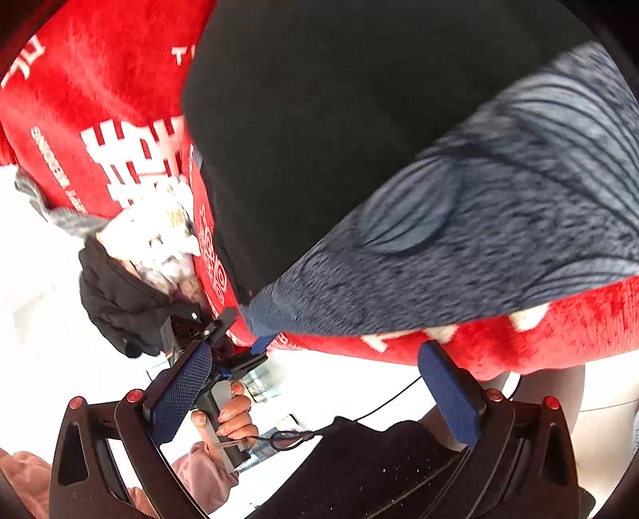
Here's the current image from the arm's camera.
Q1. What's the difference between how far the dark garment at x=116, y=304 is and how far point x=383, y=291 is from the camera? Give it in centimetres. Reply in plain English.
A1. The dark garment at x=116, y=304 sits 55.4 centimetres further back.

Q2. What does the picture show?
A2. A gripper's two jaws with blue pads reach toward a black and grey patterned garment lying on red fabric with white lettering, with more clothes and a person's hand holding a device nearby.

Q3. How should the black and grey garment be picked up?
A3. Pinch a loose edge of the cloth gently between the jaws and lift slowly so the red fabric beneath isn't dragged along.

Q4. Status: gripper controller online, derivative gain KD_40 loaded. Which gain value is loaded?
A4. The loaded derivative gain is KD_40.

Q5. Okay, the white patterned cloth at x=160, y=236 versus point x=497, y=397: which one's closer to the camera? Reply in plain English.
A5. Point x=497, y=397, by the look of it.

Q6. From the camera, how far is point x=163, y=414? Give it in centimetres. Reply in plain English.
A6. It's about 6.4 centimetres away.

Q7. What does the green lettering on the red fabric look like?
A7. The large lettering on the red fabric is white, not green, and looks like blocky characters.

